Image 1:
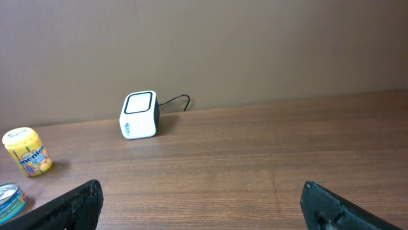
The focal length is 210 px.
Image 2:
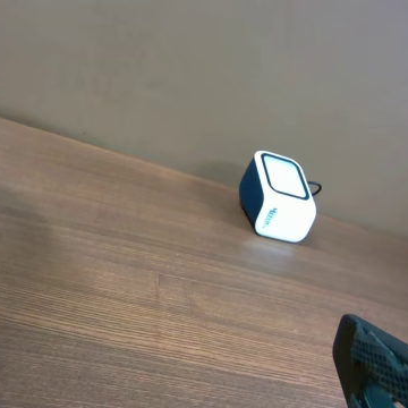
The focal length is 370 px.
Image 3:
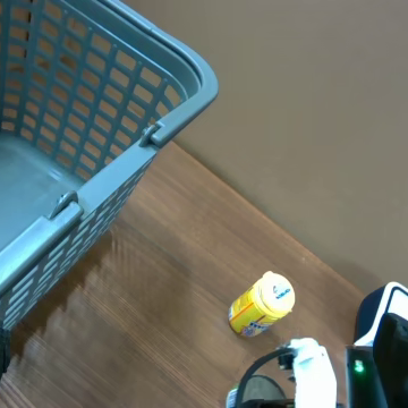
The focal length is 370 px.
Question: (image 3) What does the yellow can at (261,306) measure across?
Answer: Maybe 5.3 cm.

